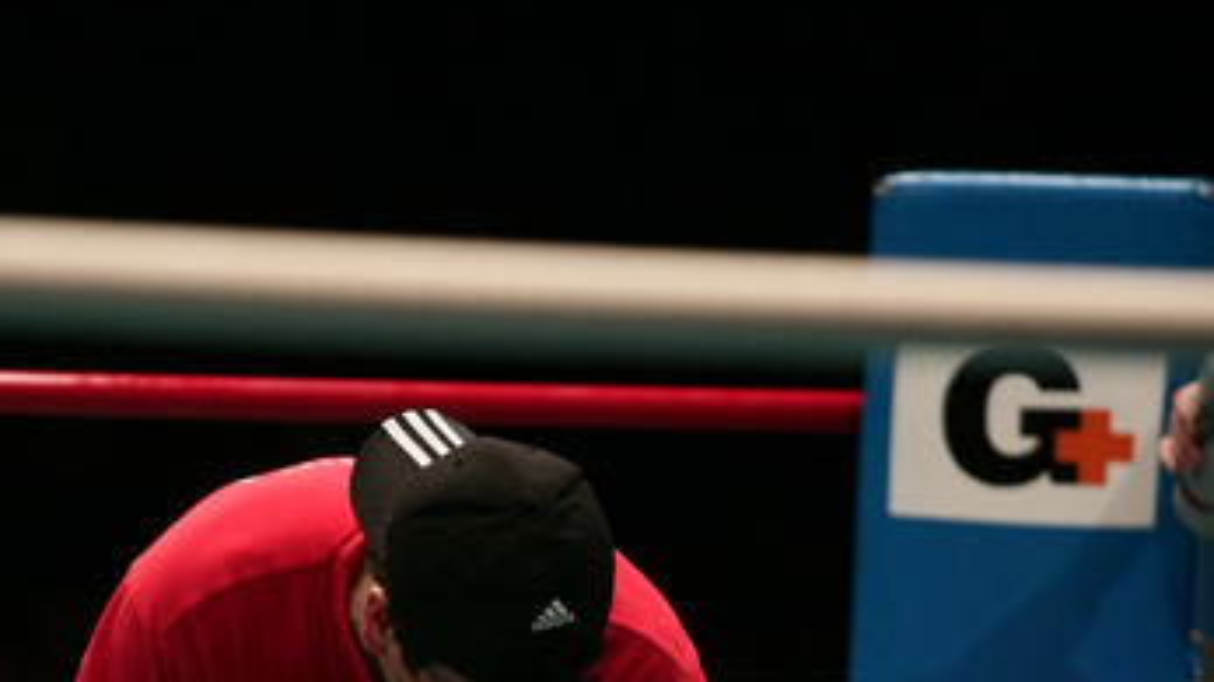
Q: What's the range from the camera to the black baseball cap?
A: 4.22 meters
